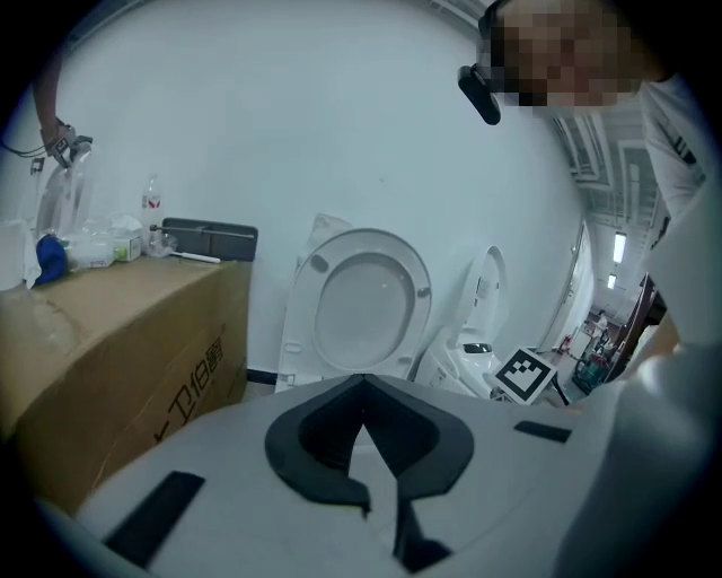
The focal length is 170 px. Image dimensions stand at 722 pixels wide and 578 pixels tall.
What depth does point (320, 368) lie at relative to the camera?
1.316ft

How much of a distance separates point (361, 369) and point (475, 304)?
69.5 centimetres

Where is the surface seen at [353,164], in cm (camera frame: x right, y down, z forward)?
(-2.4, -46.2, 54.7)

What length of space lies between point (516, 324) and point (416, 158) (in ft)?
4.92

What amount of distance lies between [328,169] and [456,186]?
576mm

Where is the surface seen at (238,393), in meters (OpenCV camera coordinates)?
(-0.497, 0.425, 0.547)

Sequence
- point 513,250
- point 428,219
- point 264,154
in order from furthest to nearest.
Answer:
point 513,250 → point 428,219 → point 264,154

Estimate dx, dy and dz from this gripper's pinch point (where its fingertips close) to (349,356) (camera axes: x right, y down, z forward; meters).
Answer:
(-0.037, 0.117, 0.309)

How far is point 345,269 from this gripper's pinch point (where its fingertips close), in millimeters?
282

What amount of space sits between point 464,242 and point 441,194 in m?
0.26

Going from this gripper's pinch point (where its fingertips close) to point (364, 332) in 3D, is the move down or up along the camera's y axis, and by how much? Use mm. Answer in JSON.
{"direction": "down", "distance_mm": 54}

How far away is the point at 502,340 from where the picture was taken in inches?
45.50

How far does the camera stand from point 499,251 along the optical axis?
74.8cm

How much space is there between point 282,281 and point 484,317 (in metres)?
1.03

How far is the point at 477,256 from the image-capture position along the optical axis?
712mm

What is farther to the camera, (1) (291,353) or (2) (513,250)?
(2) (513,250)

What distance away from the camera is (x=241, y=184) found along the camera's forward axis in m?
0.47

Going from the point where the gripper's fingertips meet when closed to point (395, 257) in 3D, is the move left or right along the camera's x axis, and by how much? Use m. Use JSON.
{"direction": "right", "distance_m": 0.073}

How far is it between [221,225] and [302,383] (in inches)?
18.85

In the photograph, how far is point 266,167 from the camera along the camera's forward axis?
476mm

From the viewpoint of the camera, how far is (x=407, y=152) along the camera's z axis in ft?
1.88

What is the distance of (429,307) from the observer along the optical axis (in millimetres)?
440

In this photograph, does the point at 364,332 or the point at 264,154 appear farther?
the point at 264,154

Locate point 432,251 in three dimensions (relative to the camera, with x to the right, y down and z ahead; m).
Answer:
(0.326, -0.173, 0.727)

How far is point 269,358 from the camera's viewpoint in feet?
2.25

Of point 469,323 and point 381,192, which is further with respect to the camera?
point 469,323

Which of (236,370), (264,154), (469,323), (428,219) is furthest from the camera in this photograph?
(469,323)
